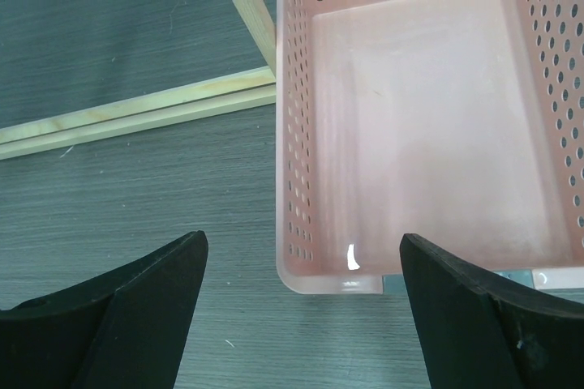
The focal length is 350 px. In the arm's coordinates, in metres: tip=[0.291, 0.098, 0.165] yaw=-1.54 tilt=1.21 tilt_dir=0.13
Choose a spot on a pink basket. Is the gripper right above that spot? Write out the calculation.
Pink basket: at (459, 139)
Where the gripper would land: (351, 276)
Offset right in the picture ≈ 0.097 m
Offset up in the picture ≈ 0.111 m
Picture right, in the arm's axes = (cos(yaw), sin(yaw)) = (cos(-1.54), sin(-1.54)) = (0.031, -1.000)
Picture up, in the arm's axes = (-sin(yaw), cos(yaw)) = (1.000, 0.031)
Move = offset right × picture right + offset up × picture up = 0.097 × (0.031, -1.000) + 0.111 × (1.000, 0.031) = (0.114, -0.094) m
New position = tip + move = (0.291, 0.098) + (0.114, -0.094) = (0.405, 0.004) m
Length of the move = √(0.114² + (-0.094)²) = 0.148 m
Lined up (within 0.02 m)? 0.148 ≥ 0.02, so no
